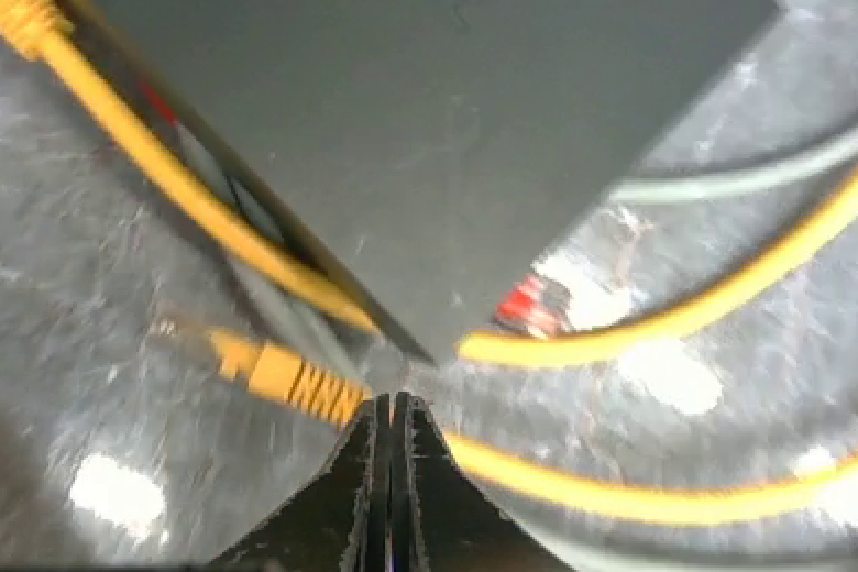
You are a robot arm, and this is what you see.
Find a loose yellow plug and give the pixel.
(269, 370)
